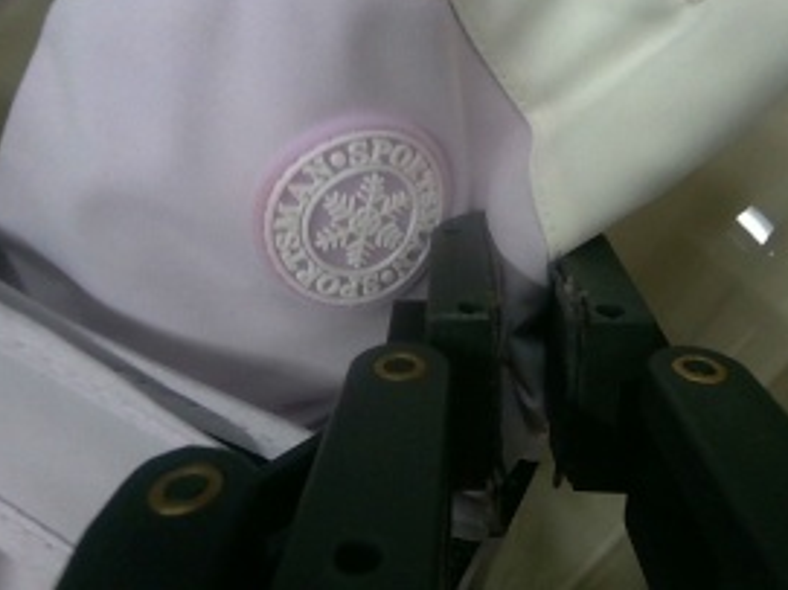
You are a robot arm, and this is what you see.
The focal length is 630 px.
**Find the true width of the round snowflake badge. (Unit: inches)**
0.9

